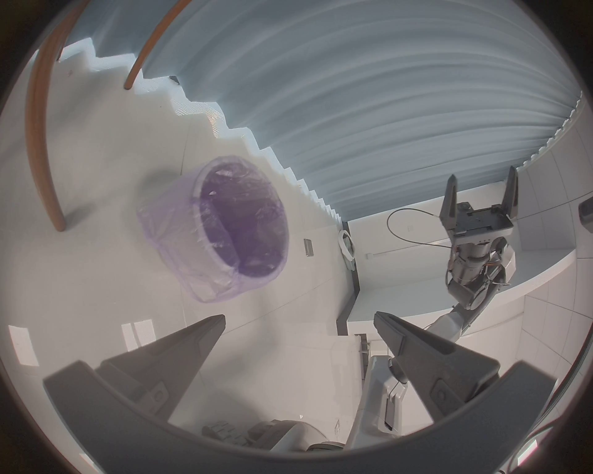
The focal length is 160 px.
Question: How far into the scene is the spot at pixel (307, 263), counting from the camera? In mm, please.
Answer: 1005 millimetres from the camera.

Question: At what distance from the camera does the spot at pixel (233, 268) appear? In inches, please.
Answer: 8.2 inches.

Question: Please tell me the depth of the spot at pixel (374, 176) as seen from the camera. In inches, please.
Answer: Estimated at 45.5 inches.

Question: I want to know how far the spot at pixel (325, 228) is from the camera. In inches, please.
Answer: About 60.4 inches from the camera.

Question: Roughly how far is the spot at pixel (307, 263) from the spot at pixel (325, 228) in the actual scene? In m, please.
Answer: My estimate is 0.623 metres.

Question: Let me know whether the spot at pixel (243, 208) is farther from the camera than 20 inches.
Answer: No

